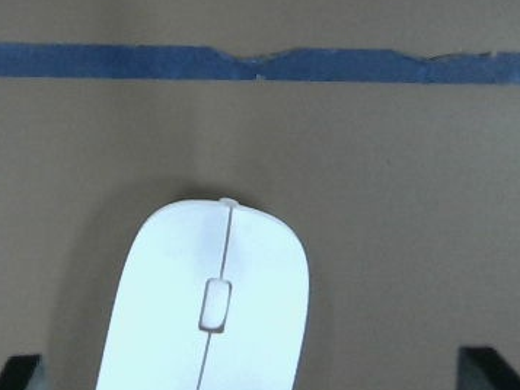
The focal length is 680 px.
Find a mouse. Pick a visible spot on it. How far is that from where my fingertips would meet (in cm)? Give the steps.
Where the fingertips would meet: at (246, 364), depth ≈ 16.0 cm
Mouse: at (209, 320), depth ≈ 19.7 cm
Ahead = object depth − fingertip depth = 19.7 − 16.0 = 3.7 cm
Right of the fingertips ≈ -0.8 cm
Down from the fingertips ≈ 0.1 cm
Distance = √(ahead² + right² + down²) = √(3.7² + (-0.8)² + 0.1²) = 3.8 cm
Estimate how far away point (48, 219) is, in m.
0.210
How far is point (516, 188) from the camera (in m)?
0.214
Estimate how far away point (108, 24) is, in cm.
19.6
